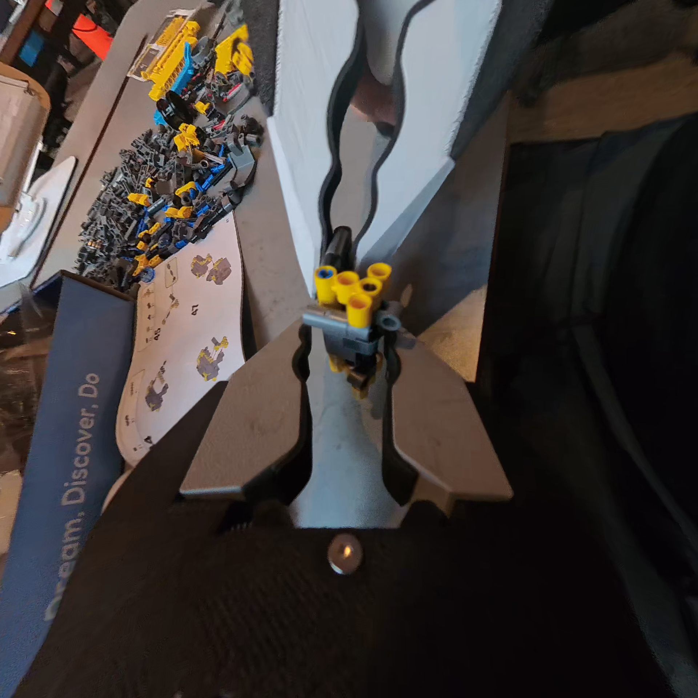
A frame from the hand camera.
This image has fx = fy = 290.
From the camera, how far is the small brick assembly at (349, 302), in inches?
3.6 inches
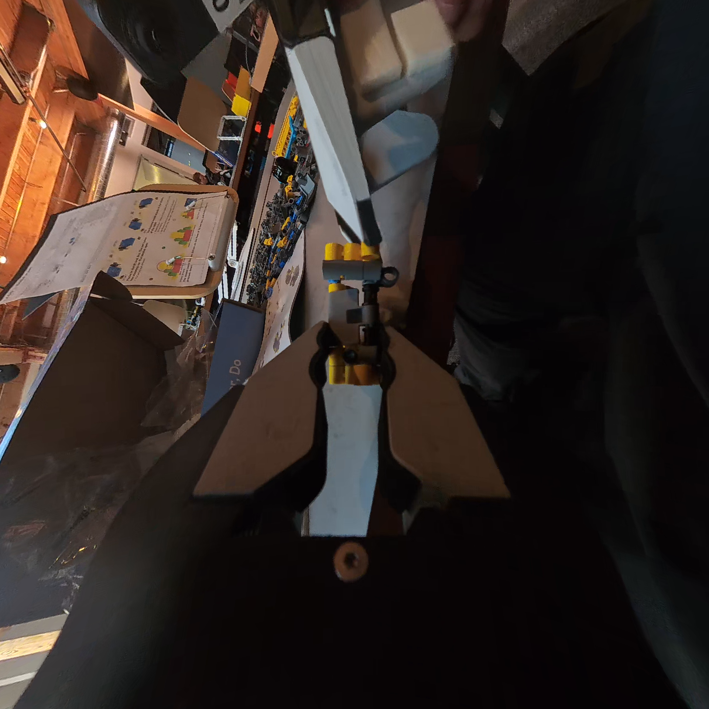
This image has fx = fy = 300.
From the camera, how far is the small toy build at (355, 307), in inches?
5.0 inches
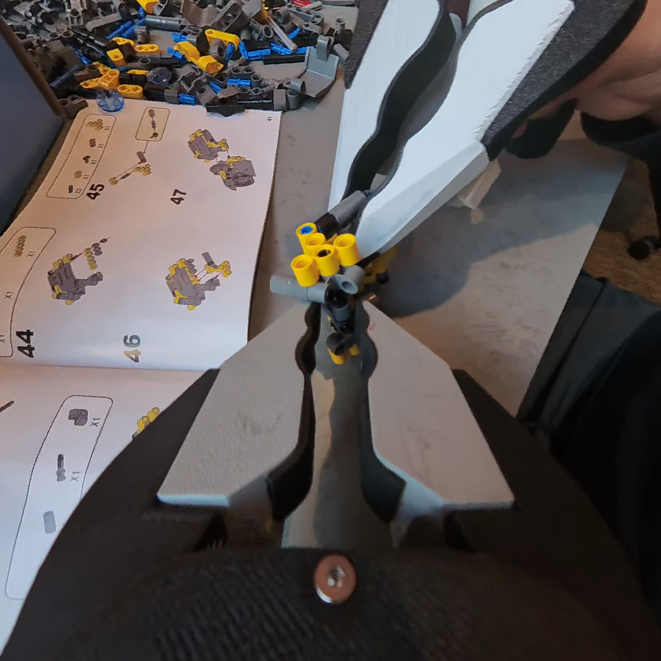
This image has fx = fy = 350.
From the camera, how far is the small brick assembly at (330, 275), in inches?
4.8 inches
